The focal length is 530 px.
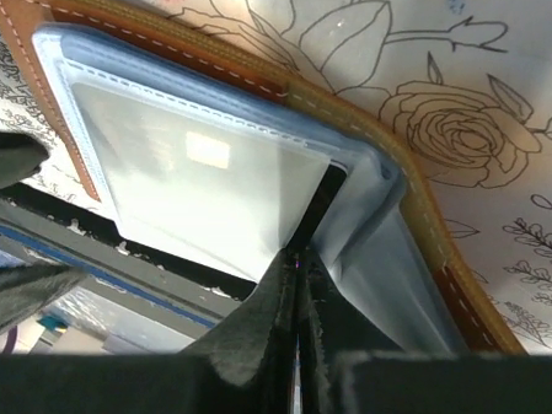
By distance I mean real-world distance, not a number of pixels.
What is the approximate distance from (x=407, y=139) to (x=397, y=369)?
6.6 cm

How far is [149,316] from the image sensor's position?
0.346 metres

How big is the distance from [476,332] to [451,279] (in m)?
0.013

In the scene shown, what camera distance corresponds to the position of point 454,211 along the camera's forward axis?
0.346 ft

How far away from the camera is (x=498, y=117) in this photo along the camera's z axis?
79mm

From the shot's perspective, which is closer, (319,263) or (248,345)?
(248,345)

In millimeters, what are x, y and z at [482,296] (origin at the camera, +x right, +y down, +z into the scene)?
(41, 18, 103)

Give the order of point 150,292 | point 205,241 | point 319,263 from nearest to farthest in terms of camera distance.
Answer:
point 319,263, point 205,241, point 150,292

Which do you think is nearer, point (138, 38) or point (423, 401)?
point (423, 401)

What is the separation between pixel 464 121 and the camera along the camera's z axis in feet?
0.272

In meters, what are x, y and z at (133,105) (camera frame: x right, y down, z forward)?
(-0.028, -0.020, 0.106)

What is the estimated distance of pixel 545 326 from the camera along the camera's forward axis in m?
0.129

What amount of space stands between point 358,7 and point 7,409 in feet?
0.209

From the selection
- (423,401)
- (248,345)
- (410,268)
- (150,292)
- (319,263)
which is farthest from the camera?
(150,292)

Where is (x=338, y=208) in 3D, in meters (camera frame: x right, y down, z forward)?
(0.013, 0.000, 0.109)

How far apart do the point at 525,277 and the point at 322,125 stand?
5.9 cm

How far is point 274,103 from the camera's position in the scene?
3.72 inches

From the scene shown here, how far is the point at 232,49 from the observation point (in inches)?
3.64

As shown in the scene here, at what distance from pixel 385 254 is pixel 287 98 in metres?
0.038

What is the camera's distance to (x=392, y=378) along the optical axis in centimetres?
3.3

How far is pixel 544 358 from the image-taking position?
0.109 feet

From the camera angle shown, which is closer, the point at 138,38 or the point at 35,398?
the point at 35,398
